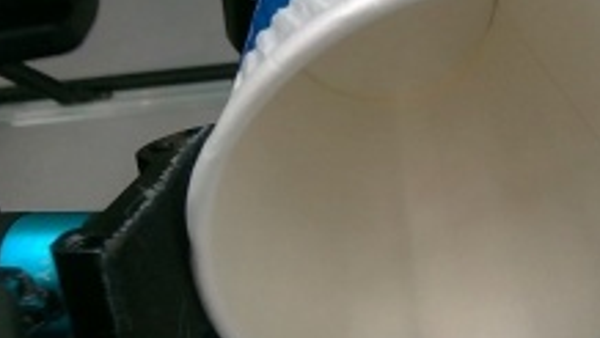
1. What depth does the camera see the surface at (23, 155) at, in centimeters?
Maybe 154.9 centimeters.
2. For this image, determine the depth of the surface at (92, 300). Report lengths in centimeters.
It's 7.4 centimeters away.
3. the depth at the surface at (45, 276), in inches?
About 3.3 inches.
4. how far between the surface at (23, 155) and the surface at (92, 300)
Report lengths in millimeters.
Estimated: 1599 millimeters.
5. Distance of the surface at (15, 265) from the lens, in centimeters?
Around 8.6 centimeters.
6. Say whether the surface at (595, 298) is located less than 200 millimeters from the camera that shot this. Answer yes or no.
yes
